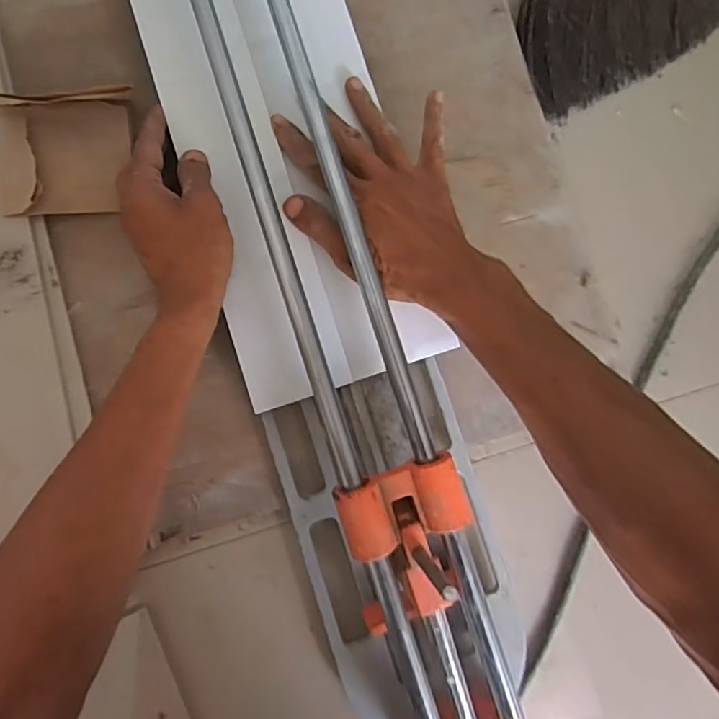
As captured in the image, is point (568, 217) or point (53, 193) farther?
point (568, 217)

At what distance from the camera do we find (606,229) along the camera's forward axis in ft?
1.779

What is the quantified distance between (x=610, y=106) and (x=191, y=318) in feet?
1.436

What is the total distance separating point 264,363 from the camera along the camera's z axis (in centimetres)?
44.4

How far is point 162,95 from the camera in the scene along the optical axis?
16.05 inches

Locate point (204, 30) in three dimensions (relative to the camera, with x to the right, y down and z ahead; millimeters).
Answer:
(-112, -240, 370)

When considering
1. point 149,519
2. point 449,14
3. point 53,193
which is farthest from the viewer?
point 449,14

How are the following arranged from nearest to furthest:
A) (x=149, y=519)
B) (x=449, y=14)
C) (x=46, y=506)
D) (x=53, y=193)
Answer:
1. (x=46, y=506)
2. (x=149, y=519)
3. (x=53, y=193)
4. (x=449, y=14)

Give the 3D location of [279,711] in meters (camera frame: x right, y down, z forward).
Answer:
(-0.071, 0.274, 0.507)

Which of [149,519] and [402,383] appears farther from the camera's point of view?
[402,383]

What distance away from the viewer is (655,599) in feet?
1.201

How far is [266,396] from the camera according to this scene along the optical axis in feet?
1.453

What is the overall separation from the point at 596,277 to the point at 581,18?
0.763ft

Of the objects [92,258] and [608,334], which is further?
[608,334]

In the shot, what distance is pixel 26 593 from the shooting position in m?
0.289

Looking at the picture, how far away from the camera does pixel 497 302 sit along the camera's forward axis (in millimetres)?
394

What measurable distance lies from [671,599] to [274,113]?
15.52 inches

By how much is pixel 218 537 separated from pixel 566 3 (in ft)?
1.792

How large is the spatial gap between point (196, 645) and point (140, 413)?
9.34 inches

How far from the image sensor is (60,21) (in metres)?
0.417

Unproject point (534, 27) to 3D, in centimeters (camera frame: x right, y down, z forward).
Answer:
(15.5, -30.0, 49.9)

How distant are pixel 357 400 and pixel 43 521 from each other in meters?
0.244

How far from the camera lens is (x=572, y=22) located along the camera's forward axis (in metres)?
0.506
